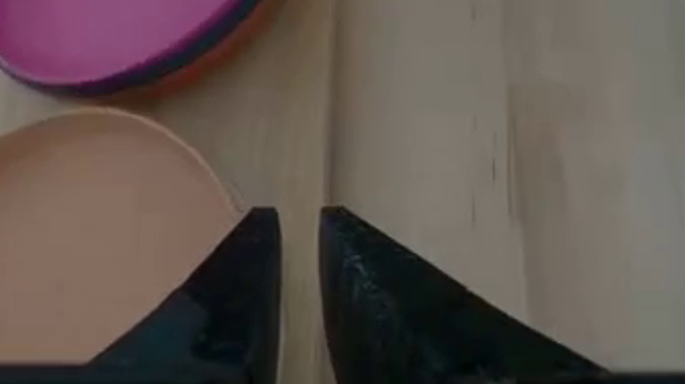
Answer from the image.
The z-distance from the camera to the spot at <401, 331> is 70 mm.
The spot at <295, 7> has a depth from the camera of 329 mm.
The spot at <252, 27> sits 320 mm from the camera.
Between the spot at <583, 327> and the spot at <448, 103>, the one closer to the camera is the spot at <583, 327>.
From the lens, the spot at <667, 66> is about 329 mm away.
The photo places the spot at <338, 139> at a depth of 348 mm.
